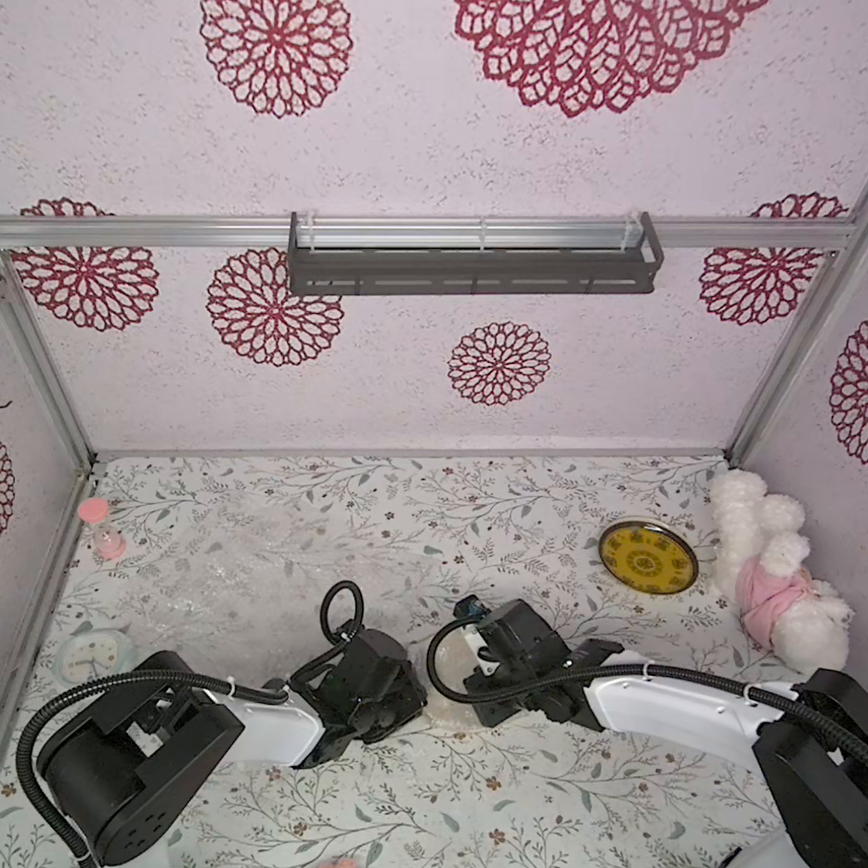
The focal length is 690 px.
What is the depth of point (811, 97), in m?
0.835
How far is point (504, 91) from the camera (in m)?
0.824
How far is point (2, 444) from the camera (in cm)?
102.3
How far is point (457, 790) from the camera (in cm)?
86.7
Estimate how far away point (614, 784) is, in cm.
87.2
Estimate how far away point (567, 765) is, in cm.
88.7
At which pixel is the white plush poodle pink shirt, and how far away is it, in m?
(764, 550), 0.938 m
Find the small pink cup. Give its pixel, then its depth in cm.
(110, 545), 108.3 cm
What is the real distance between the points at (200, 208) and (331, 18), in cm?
28.5
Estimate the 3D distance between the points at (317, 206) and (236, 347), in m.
0.274
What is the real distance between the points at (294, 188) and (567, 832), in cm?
88.6
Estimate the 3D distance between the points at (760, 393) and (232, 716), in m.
1.060
